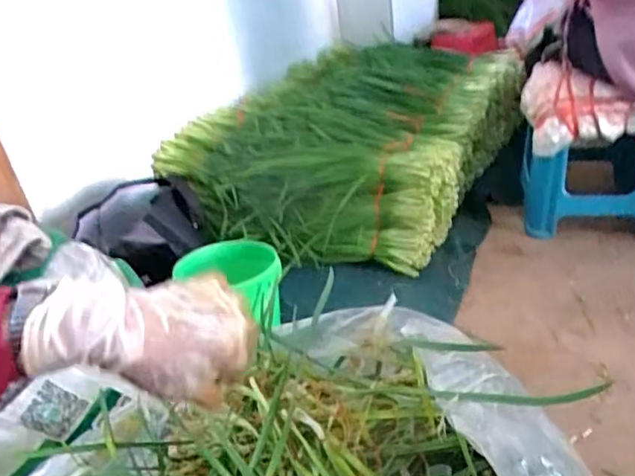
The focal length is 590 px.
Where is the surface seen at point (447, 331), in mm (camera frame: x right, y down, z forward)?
(126, 91, 564)

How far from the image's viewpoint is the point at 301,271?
1.442 metres

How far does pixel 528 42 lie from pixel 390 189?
81.5 centimetres

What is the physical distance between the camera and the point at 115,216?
1342 millimetres

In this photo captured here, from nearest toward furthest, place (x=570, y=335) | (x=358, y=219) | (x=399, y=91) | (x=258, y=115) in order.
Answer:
(x=570, y=335) → (x=358, y=219) → (x=258, y=115) → (x=399, y=91)

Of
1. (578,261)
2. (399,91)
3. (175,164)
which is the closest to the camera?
(578,261)

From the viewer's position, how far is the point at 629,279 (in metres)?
1.186

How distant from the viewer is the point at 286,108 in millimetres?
1843

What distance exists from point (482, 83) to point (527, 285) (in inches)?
31.76

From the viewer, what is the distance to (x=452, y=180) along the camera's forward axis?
1456mm

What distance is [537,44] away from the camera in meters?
1.804

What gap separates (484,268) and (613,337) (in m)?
0.367

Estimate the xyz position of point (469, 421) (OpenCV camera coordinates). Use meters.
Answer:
(0.118, 0.142, 0.450)

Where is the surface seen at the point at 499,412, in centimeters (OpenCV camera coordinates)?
(13.9, 13.4, 44.3)

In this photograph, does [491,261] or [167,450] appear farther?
[491,261]

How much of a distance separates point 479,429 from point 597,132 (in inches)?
39.43

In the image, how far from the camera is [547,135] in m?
1.253

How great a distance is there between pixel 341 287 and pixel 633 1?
0.882 metres

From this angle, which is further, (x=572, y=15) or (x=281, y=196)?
(x=281, y=196)

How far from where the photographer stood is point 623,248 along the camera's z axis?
1302mm

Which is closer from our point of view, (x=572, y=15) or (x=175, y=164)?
(x=572, y=15)

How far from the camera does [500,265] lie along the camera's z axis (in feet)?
4.548

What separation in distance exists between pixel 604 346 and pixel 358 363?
2.062ft
